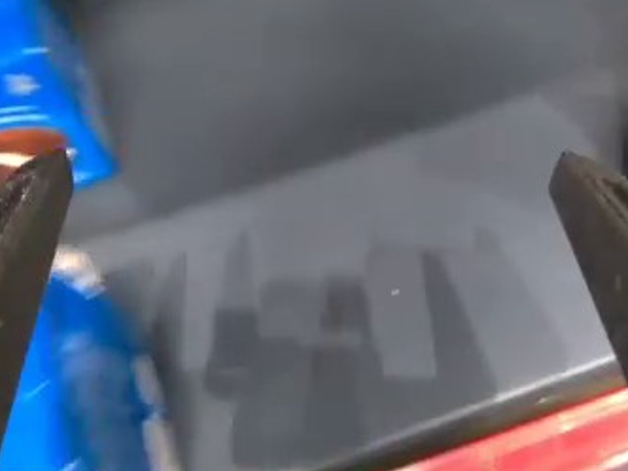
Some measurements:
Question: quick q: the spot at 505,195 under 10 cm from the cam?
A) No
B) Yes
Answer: A

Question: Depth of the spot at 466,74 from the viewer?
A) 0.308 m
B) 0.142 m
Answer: A

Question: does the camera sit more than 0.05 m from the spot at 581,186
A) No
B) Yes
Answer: B

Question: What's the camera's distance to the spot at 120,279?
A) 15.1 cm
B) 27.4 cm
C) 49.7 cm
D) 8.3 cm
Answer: B

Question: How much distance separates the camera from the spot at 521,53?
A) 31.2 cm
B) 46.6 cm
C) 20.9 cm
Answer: A

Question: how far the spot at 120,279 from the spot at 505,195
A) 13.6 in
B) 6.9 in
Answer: B

